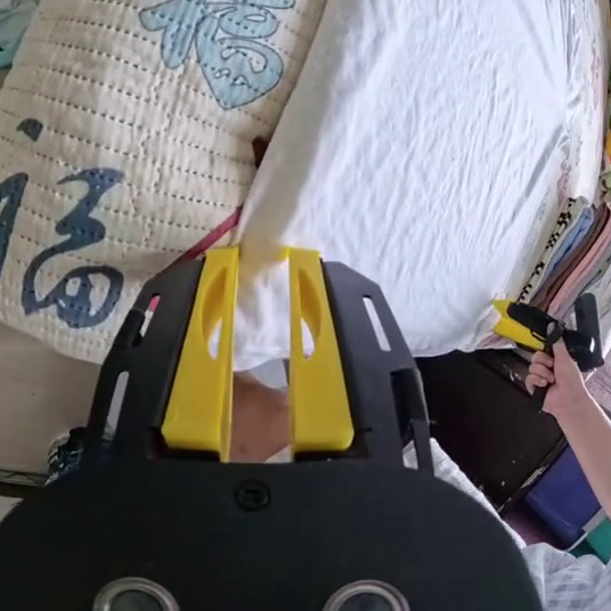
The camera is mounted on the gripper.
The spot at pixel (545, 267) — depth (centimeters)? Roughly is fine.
63 cm
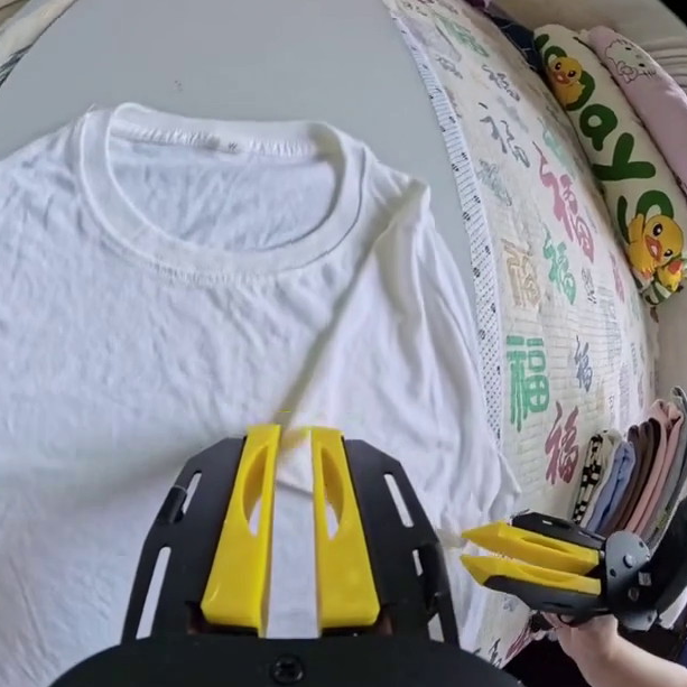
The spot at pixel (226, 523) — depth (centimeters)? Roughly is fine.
7 cm
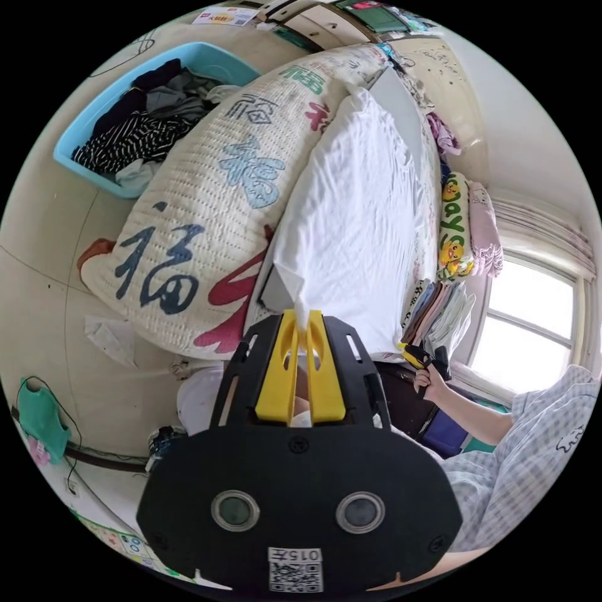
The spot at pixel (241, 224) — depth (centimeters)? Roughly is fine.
16 cm
